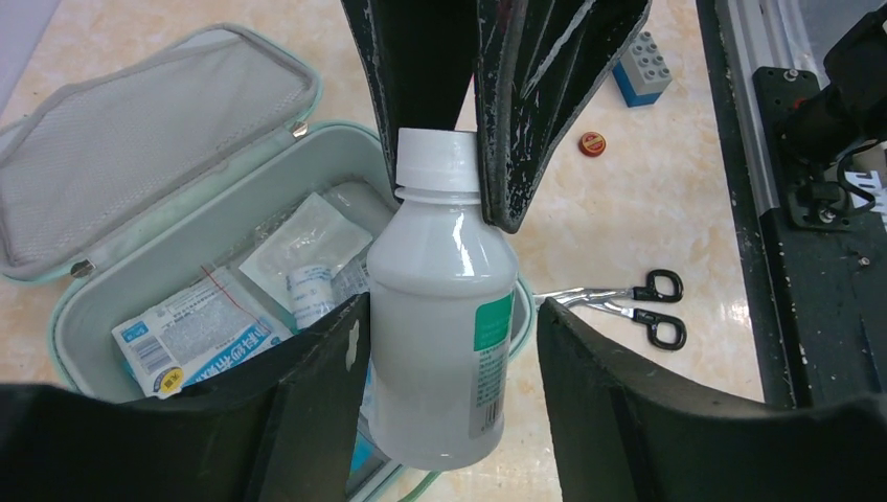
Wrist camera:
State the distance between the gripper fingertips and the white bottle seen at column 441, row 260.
About 0.034 m
